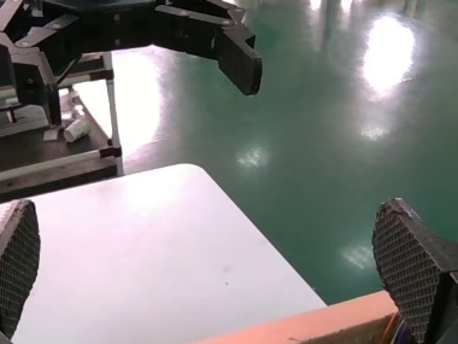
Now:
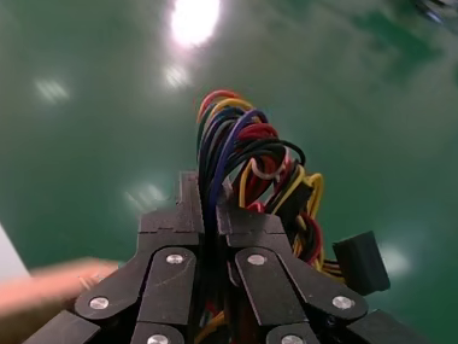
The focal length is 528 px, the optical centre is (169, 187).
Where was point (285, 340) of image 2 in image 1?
on the gripper
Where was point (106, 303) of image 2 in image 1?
on the gripper
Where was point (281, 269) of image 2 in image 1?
on the gripper
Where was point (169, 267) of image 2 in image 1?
on the gripper
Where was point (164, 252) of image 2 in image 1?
on the gripper
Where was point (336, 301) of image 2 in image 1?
on the gripper
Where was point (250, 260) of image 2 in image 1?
on the gripper
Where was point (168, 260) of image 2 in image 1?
on the gripper
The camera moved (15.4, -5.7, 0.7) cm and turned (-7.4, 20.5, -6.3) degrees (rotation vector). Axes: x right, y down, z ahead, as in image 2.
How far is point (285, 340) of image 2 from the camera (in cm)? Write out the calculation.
Same point in image 1: it moves with the camera, so can't triangulate
Depth ~ 9.0 cm
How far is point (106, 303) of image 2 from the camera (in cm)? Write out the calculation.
Same point in image 1: it moves with the camera, so can't triangulate
Depth ~ 10.3 cm
